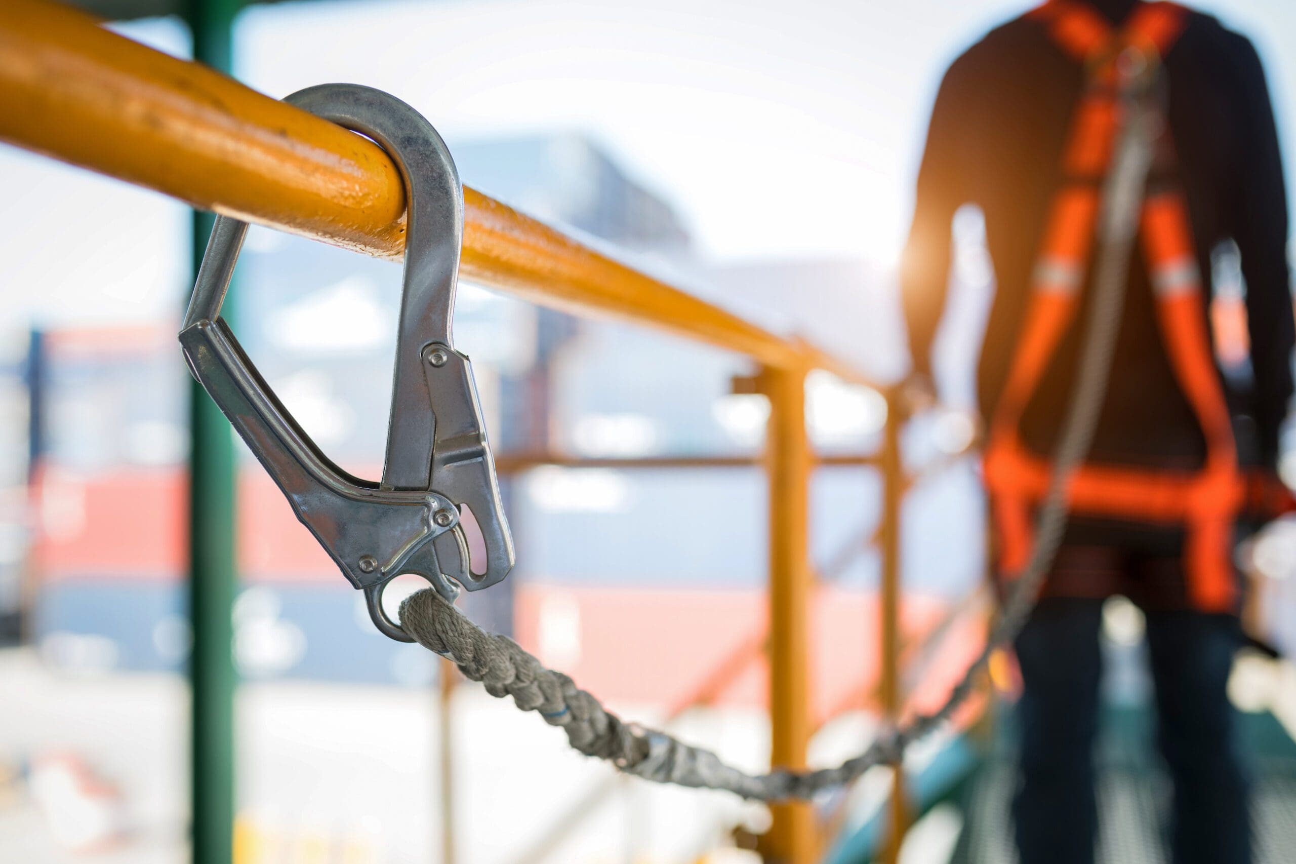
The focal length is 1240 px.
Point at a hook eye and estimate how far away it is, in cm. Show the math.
Pixel: (382, 613)
Opposite edges: (369, 617), (451, 584)
Size in pixels = sqrt((451 - 369)**2 + (617 - 584)**2) = 88 px
Real size ~ 3.5 cm
Depth = focal length * real size / size in pixels = 1240 * 3.5 / 88 = 49.3 cm
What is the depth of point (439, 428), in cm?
49.2
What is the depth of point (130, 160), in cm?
41.1
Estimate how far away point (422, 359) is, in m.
0.488
